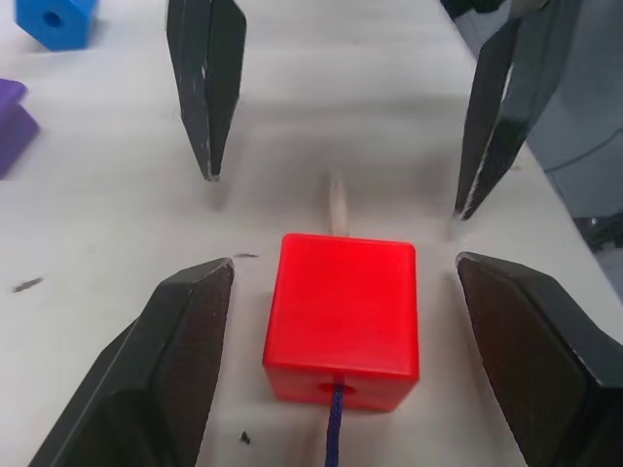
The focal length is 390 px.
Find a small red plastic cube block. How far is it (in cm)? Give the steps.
Pixel: (343, 325)
Opposite edges: (270, 316), (417, 328)
Span in the image = sqrt((417 - 270)**2 + (328 - 316)**2) = 147 px
True span ~ 2.9 cm
Depth = focal length * true span / span in the image = 390 * 2.9 / 147 = 7.7 cm
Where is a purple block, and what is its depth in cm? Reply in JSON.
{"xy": [18, 126], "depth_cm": 13.7}
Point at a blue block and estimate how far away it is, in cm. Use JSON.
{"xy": [59, 23], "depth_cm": 17.3}
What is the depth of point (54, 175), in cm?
13.4
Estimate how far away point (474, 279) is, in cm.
9.3
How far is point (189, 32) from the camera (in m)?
0.100
